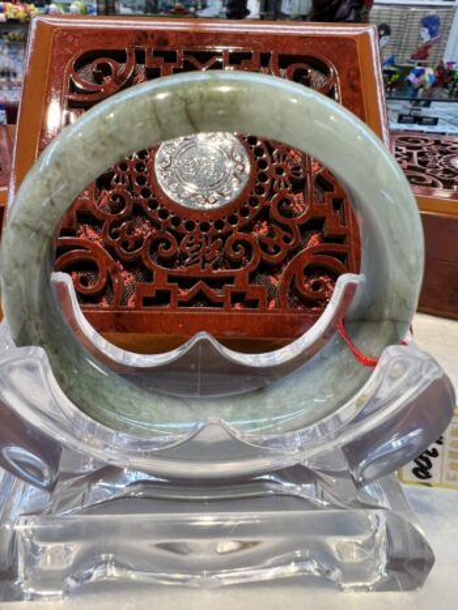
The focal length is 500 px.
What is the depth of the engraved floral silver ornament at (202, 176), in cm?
14.8
